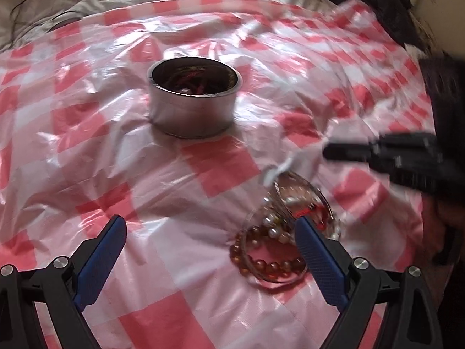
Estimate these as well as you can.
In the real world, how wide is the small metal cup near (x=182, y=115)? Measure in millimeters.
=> Looks like 84mm.
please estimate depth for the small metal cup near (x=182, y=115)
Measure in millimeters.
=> 201mm from the camera.
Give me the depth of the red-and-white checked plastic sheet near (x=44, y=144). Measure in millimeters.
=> 166mm.
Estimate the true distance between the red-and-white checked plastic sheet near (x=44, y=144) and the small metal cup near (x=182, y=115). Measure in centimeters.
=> Roughly 14.0cm in a straight line.
